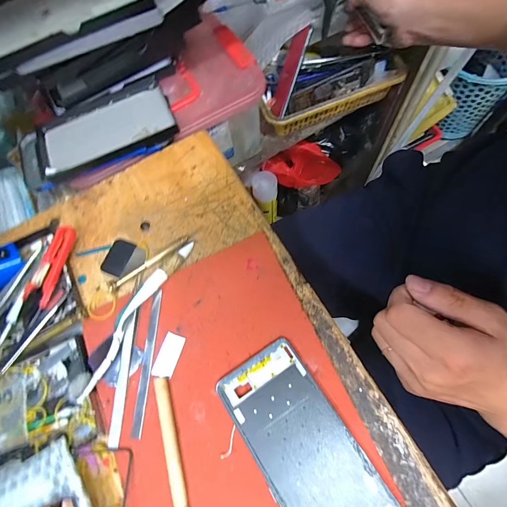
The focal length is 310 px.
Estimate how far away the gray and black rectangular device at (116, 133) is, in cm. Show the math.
Endpoints: (41, 157), (169, 107)
Real size ≈ 17.8 cm
Apparent size = √((169 - 41)² + (157 - 107)²) = 137 px
Distance from the camera = focal length · real size / apparent size = 310 · 17.8 / 137 = 40.3 cm
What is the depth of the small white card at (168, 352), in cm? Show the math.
Endpoints: (177, 334), (159, 377)
Real size ≈ 4.2 cm
Apparent size = √((177 - 159)² + (377 - 334)²) = 47 px
Distance from the camera = focal length · real size / apparent size = 310 · 4.2 / 47 = 27.7 cm
